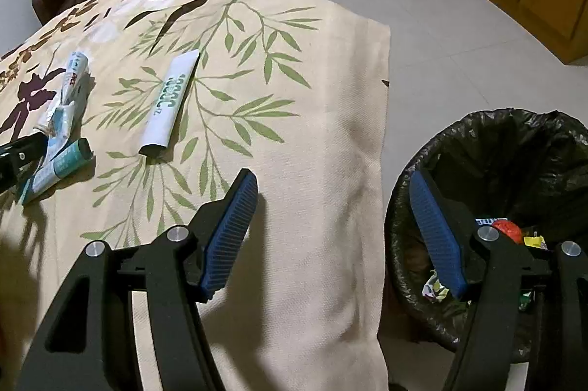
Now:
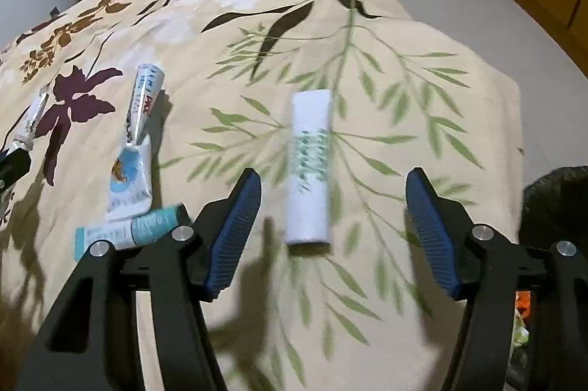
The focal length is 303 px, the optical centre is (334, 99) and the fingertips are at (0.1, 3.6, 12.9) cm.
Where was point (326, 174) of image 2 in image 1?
[175, 102]
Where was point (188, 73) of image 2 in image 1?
[110, 60]
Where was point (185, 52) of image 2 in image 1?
[112, 46]
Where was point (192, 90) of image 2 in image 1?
[110, 71]
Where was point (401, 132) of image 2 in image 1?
[242, 69]
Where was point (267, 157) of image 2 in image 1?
[148, 103]
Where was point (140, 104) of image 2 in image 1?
[68, 79]
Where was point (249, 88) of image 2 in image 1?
[146, 60]
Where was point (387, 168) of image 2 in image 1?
[226, 96]
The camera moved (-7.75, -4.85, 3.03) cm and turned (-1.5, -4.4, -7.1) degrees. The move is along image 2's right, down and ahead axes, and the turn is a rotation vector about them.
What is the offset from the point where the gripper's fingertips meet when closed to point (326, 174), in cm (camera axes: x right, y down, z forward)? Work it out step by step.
Match in image 1: (175, 102)
Lens distortion: too large to triangulate
Estimated depth ≈ 14.0 cm
Right of the camera = (x - centre x) * depth / focal length = (326 - 334) * 14.0 / 303 = -0.4 cm
Down from the camera = (y - centre y) * depth / focal length = (174 - 99) * 14.0 / 303 = 3.5 cm
From the fingertips = (right, down, depth) - fingertips = (-0.4, 3.5, 14.0) - (0.1, 3.6, 12.9) = (-0.5, -0.1, 1.1) cm
Between the fingers? maybe
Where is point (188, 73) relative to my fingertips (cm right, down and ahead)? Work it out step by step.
Match in image 1: (110, 60)
Lens distortion: too large to triangulate
Estimated depth ≈ 20.9 cm
Right of the camera ≈ -11.0 cm
Down from the camera ≈ -2.0 cm
From the fingertips = (right, down, depth) - fingertips = (-11.0, -2.0, 20.9) - (0.1, 3.6, 12.9) = (-11.1, -5.6, 8.0) cm
Between the fingers? no
